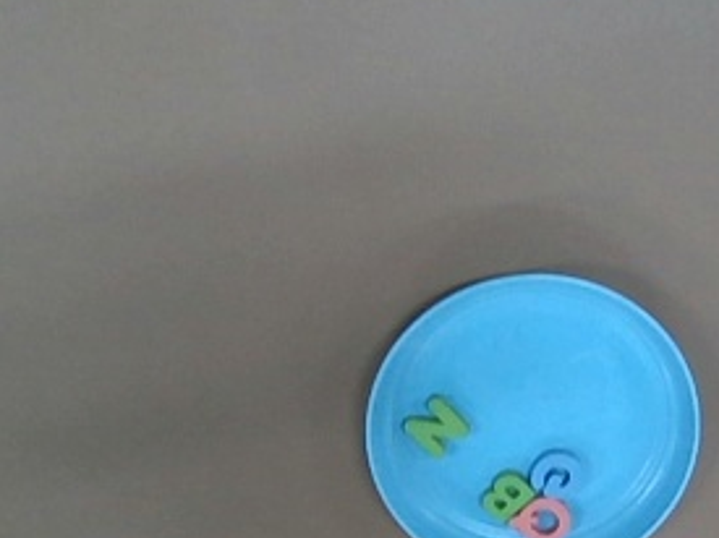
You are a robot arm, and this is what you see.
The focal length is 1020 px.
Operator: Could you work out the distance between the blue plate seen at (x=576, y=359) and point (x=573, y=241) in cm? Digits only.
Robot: 7.1
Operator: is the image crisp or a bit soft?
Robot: a bit soft and grainy
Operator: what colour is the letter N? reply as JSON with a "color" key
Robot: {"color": "green"}
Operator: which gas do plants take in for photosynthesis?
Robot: carbon dioxide
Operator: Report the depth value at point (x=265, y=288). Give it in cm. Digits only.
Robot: 60.6
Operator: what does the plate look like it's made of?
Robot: plastic, by the look of it
